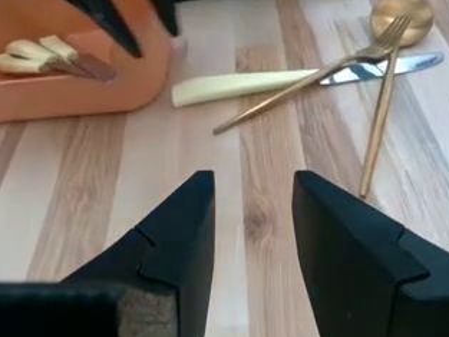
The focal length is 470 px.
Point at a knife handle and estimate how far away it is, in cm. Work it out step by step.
Position in the image: (200, 89)
Opposite edges: (172, 94), (309, 70)
Span in the image = sqrt((309 - 172)^2 + (94 - 70)^2) = 139 px
Actual span: about 11.2 cm
Depth = focal length * actual span / span in the image = 470 * 11.2 / 139 = 37.9 cm
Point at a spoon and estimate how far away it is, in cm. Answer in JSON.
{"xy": [408, 6], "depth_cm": 38.6}
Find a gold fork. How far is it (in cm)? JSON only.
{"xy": [385, 43], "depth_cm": 38.4}
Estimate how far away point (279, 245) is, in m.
0.27
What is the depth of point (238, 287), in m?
0.26
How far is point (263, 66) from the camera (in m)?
0.40
